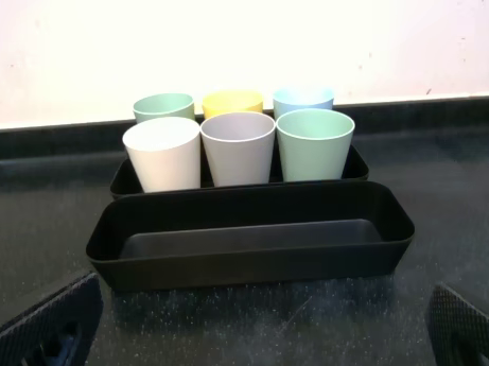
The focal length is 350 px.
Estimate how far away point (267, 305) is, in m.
0.266
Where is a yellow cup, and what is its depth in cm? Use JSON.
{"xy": [230, 100], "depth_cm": 42.1}
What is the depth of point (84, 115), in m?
0.466
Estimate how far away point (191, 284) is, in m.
0.273
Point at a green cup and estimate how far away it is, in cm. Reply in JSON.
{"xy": [313, 128], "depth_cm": 35.6}
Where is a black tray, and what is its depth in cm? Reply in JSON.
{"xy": [294, 231], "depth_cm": 33.1}
